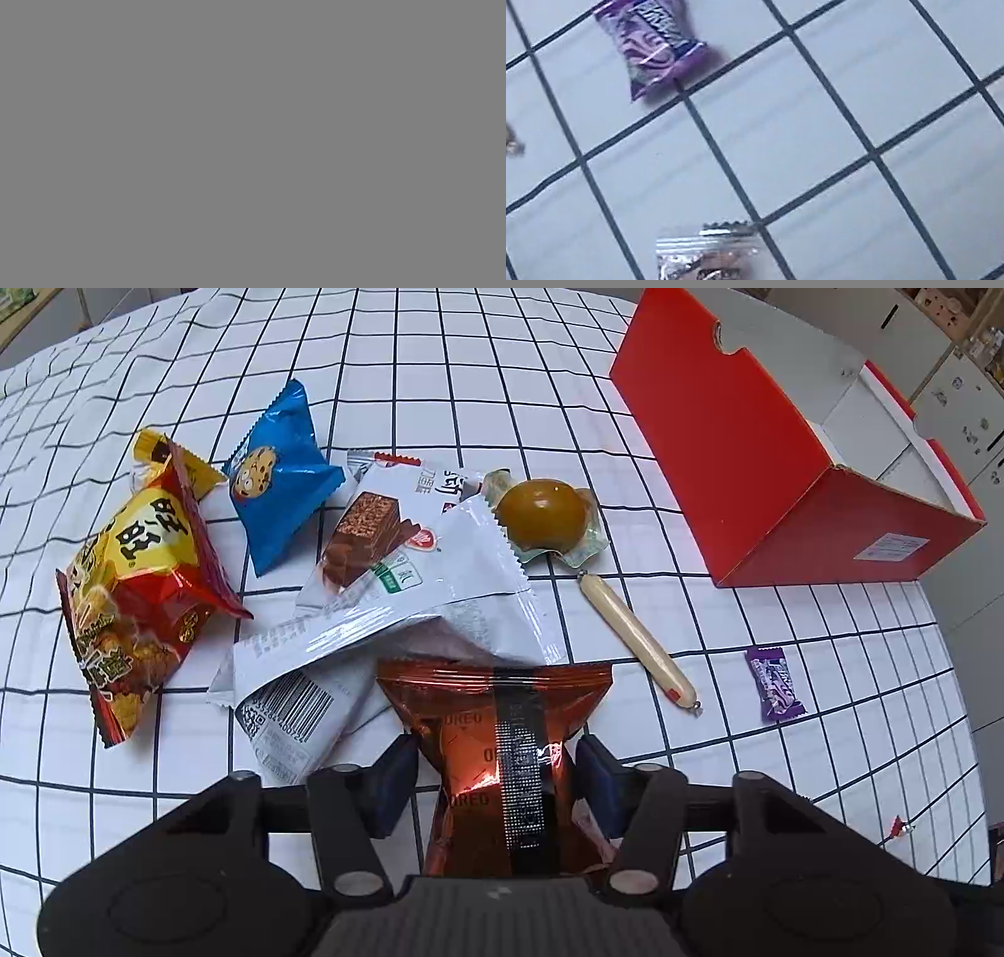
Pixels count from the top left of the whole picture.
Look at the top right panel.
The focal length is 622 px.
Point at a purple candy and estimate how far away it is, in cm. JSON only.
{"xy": [650, 33], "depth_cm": 18.5}
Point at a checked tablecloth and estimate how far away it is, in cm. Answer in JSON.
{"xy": [966, 23], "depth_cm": 17.1}
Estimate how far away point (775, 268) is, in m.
0.172
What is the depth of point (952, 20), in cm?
17.2
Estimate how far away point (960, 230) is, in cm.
16.0
